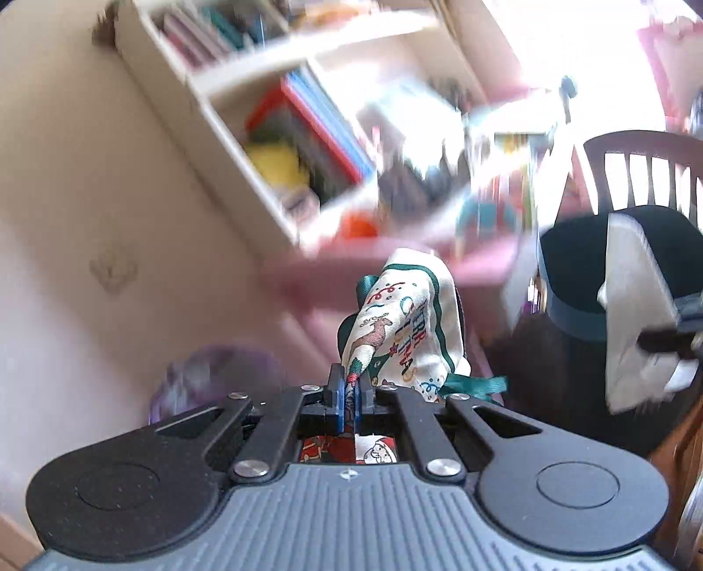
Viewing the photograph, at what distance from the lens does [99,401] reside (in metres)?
0.54

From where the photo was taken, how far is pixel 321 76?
602mm

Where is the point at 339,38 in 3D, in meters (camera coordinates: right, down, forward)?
(-0.022, -0.648, 0.662)

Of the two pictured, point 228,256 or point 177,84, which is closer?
point 177,84

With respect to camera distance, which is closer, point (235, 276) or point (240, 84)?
point (240, 84)

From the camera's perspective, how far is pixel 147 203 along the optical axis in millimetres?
606

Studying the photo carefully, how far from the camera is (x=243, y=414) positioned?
0.09 metres

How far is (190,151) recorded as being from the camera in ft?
2.00

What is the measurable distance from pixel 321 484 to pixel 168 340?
70.5 cm

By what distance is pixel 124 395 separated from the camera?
572 millimetres

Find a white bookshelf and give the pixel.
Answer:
(246, 145)

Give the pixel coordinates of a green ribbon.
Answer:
[477,385]

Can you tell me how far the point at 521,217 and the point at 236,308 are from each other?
0.62 metres

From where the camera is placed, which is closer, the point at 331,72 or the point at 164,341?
the point at 164,341

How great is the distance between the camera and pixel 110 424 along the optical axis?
54.6 centimetres

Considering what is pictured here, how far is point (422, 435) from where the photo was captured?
0.238ft

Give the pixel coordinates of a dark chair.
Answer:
[637,175]

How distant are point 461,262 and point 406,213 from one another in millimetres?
189

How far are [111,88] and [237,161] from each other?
441mm

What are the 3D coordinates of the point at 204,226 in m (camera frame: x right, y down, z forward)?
(-0.327, -0.146, 0.688)
